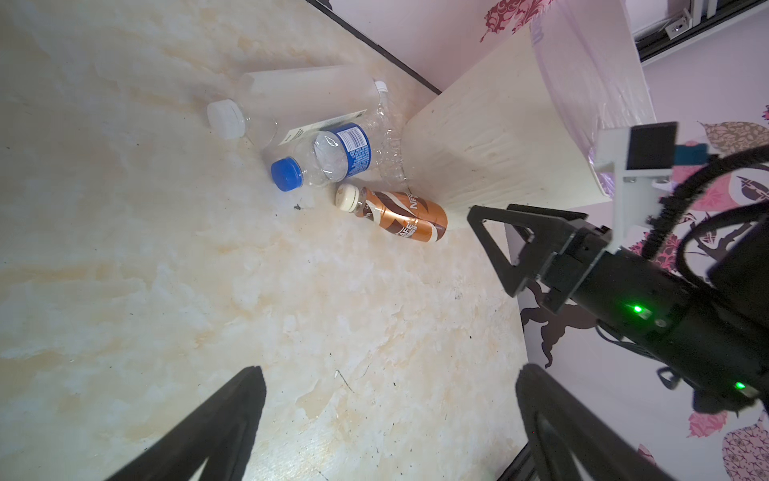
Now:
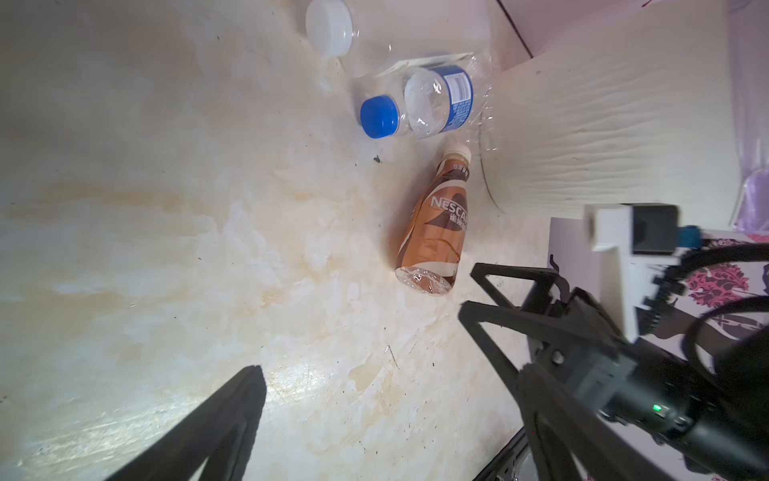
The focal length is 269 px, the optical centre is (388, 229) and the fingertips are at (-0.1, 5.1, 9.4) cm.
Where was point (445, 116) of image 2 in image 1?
[345, 162]
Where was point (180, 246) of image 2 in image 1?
[113, 306]
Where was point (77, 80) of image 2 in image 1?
[19, 194]
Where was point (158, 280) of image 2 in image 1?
[93, 337]
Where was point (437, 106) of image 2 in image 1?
[335, 156]
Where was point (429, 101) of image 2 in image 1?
[327, 153]
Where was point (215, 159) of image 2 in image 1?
[140, 232]
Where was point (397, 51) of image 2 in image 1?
[283, 124]
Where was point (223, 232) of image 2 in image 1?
[152, 289]
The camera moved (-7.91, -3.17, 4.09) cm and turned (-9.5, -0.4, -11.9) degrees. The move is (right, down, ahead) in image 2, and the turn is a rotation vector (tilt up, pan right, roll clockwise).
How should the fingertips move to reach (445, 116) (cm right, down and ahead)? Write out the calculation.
In image 1: (345, 162)
Lens distortion: small
Corrected for the turn = (345, 162) rotated by (9.5, 0.4, 11.9) degrees = (365, 105)
Disparity in x = 365 − 445 = -80 px
Pixels from centre = 365 − 388 = -23 px
Depth = (focal length × move right − pixels from centre × move ahead) ÷ disparity = (269 × (-7.91) − (-23) × 4.09) ÷ (-80) = (-2127.79 − (-94.07)) ÷ (-80) = -2033.72 ÷ (-80) = 25.4 cm
Right of the camera ≈ 5.3 cm
Down from the camera ≈ -10.0 cm
Offset = (right, down, depth) − fingertips = (5.3, -10.0, 25.4) − (-0.1, 5.1, 9.4) = (5.4, -15.1, 16.0) cm
Would the fingertips close on that exact spot? no
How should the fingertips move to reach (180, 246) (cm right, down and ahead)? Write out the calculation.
In image 1: (113, 306)
Lens distortion: small
Corrected for the turn = (113, 306) rotated by (9.5, 0.4, 11.9) degrees = (116, 203)
Disparity in x = 116 − 180 = -64 px
Pixels from centre = 116 − 388 = -272 px
Depth = (focal length × move right − pixels from centre × move ahead) ÷ disparity = (269 × (-7.91) − (-272) × 4.09) ÷ (-64) = (-2127.79 − (-1112.48)) ÷ (-64) = -1015.31 ÷ (-64) = 15.9 cm
Right of the camera = (x − centre x) × depth ÷ focal length = (180 − 388) × 15.9 ÷ 269 = -12.3 cm
Down from the camera = (y − centre y) × depth ÷ focal length = (246 − 229) × 15.9 ÷ 269 = 1.0 cm
Offset = (right, down, depth) − fingertips = (-12.3, 1.0, 15.9) − (-0.1, 5.1, 9.4) = (-12.2, -4.1, 6.5) cm
Would the fingertips close on that exact spot? no
